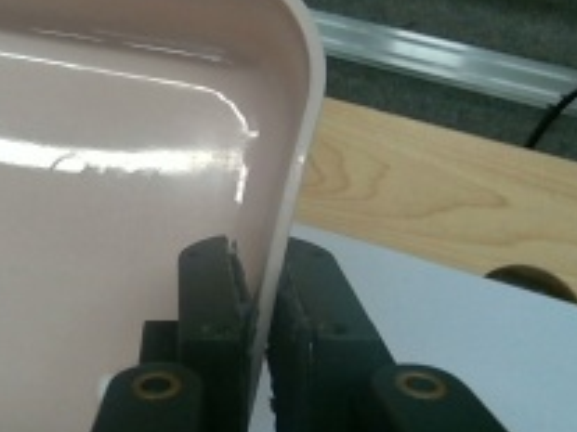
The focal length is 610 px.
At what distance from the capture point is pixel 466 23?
1215mm

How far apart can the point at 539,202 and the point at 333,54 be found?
3.010 ft

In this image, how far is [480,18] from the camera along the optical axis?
122.3 centimetres

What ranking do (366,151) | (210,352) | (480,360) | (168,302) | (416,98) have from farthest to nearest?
(416,98)
(366,151)
(480,360)
(168,302)
(210,352)

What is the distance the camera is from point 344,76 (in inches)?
45.36

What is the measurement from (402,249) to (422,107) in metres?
0.890

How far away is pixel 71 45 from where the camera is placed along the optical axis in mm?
170

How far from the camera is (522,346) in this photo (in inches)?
9.77

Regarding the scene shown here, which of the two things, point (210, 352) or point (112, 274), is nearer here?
point (210, 352)

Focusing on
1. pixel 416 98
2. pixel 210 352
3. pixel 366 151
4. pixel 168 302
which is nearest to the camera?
pixel 210 352

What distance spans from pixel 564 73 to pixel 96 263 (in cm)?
118.5

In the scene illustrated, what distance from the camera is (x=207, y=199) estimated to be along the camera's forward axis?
0.161m

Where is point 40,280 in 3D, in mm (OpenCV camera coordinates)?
(-67, 17, 156)

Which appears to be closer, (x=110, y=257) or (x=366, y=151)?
(x=110, y=257)

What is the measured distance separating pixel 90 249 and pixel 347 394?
10.1 centimetres

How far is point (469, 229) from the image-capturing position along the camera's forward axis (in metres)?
0.292

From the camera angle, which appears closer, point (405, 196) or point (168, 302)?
point (168, 302)

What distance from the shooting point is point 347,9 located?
3.993ft

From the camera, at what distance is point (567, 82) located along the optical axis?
46.15 inches

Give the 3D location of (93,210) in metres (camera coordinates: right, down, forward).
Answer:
(-0.053, -0.002, 0.160)

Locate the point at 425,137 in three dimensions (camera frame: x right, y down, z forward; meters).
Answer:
(0.066, -0.038, 0.314)

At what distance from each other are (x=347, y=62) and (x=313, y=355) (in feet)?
3.713

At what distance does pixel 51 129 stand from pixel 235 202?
0.186 ft
